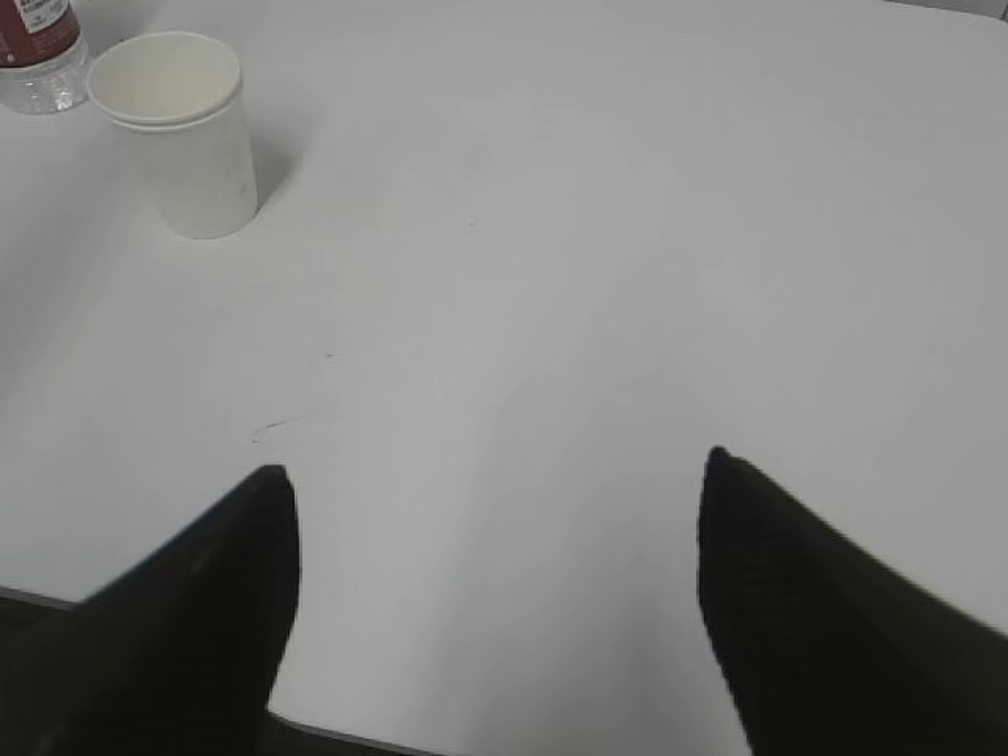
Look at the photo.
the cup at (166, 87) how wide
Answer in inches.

2.3 in

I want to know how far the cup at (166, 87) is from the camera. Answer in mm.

415 mm

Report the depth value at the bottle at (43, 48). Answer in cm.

46.5 cm

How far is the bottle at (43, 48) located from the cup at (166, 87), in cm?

11.6 cm

